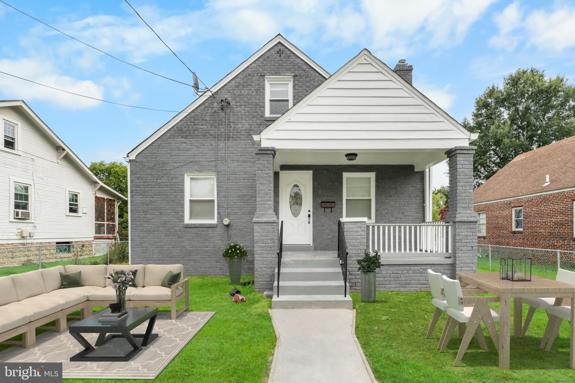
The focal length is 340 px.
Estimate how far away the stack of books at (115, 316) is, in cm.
448.8
